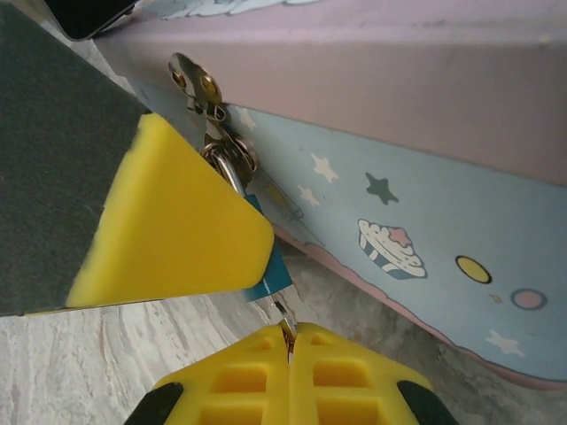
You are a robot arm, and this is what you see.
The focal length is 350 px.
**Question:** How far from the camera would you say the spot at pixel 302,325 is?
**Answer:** 9.1 centimetres

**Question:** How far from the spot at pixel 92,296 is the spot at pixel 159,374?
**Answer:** 12.1 centimetres

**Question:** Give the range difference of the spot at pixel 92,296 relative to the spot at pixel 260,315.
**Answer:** -9.7 centimetres

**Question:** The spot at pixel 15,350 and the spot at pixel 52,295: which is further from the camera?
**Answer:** the spot at pixel 15,350

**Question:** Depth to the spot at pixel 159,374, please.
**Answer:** 15.6 centimetres

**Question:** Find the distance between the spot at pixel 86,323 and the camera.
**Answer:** 18.9 centimetres

